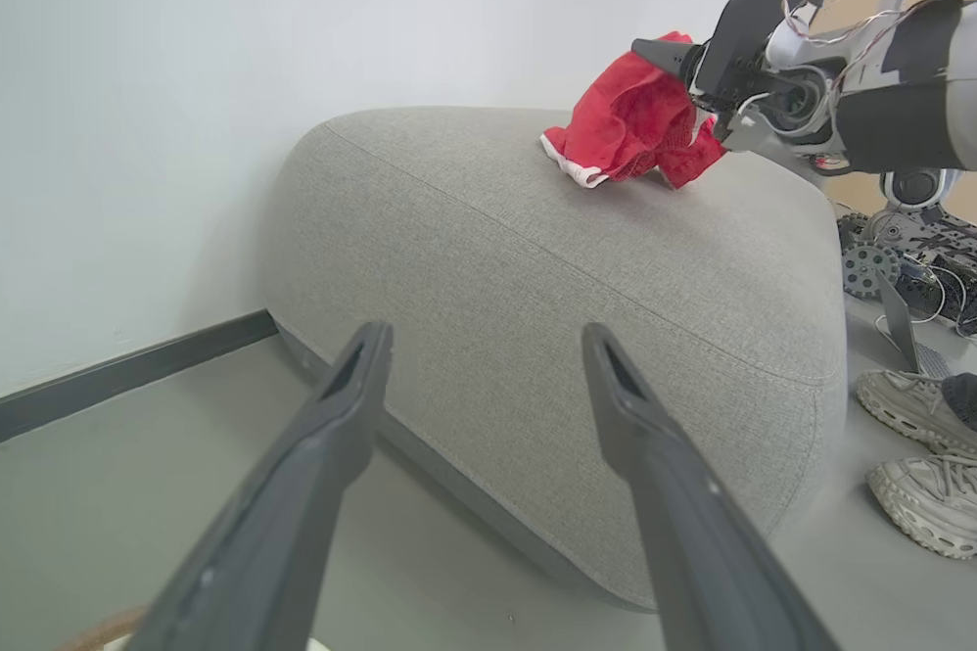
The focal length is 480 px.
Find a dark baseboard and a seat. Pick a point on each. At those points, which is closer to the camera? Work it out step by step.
Dark baseboard: pixel (50, 400), depth ≈ 45.8 cm
Seat: pixel (538, 269), depth ≈ 36.0 cm
Compare the depths: 36.0 < 45.8
Answer: seat
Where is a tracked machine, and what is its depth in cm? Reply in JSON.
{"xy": [930, 259], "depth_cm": 126.9}
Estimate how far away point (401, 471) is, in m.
0.557
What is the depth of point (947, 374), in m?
1.032
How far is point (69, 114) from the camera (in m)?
0.354
